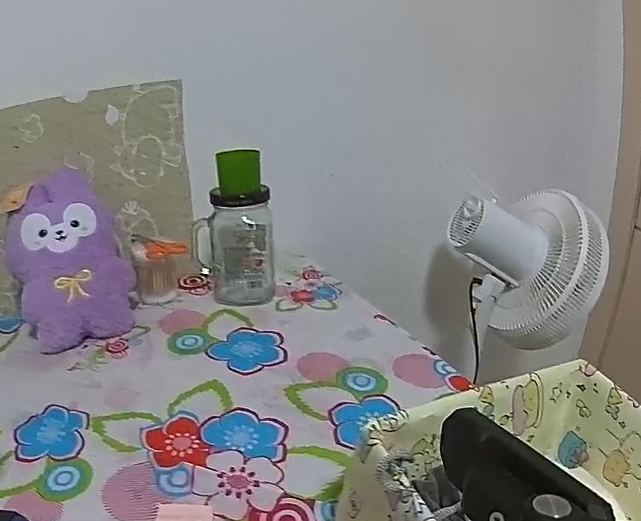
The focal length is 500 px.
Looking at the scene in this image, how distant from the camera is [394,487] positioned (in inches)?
8.54

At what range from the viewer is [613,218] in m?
1.13

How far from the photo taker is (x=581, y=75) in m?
1.00

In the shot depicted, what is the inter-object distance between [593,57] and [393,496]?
1.17 metres

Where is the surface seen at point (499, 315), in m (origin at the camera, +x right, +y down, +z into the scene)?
(0.310, 0.083, 0.825)

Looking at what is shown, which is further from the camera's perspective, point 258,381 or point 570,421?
point 258,381

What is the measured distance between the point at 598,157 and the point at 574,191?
0.423ft

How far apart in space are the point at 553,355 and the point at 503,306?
591mm

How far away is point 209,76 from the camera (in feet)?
2.11

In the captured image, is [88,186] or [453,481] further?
[88,186]

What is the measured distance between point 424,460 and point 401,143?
24.94 inches

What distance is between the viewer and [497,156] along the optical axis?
94.5cm

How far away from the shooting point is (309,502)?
32.2cm

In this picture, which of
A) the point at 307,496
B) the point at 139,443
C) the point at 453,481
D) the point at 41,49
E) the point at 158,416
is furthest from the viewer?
the point at 41,49

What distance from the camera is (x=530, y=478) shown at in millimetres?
83

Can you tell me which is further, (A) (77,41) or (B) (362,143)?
(B) (362,143)

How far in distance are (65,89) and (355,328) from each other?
46.5cm

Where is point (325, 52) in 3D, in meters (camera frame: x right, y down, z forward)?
(0.018, -0.316, 0.715)

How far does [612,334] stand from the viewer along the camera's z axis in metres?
1.17

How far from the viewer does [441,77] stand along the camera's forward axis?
2.707 feet

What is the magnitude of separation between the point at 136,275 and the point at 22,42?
0.35 metres

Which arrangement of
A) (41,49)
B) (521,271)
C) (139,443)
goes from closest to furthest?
(139,443) < (41,49) < (521,271)

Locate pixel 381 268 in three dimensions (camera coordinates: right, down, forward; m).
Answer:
(0.108, 0.013, 0.889)
